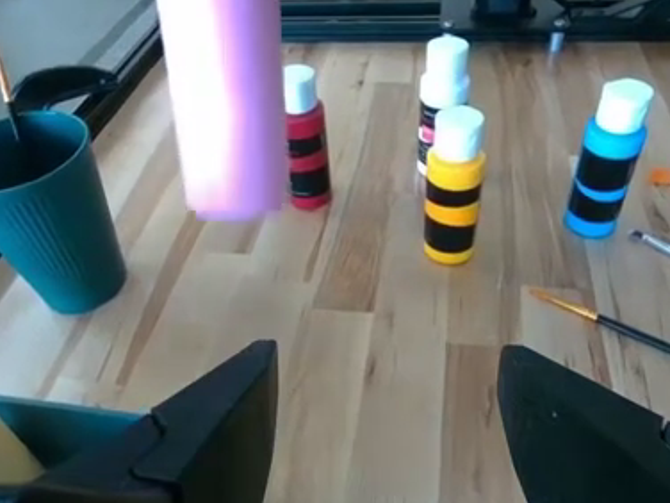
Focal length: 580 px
If an outpainting tool extended the scene outward past the yellow bottle seen at (455, 173), away from the teal cup, which border would grow, left or right?
right
Someone meant to say 'the right one' of the yellow bottle seen at (455, 173) and the teal cup, as the camera sees them, but said 'the left one' by mistake. Which did they intend, the yellow bottle seen at (455, 173) or the teal cup?
the yellow bottle
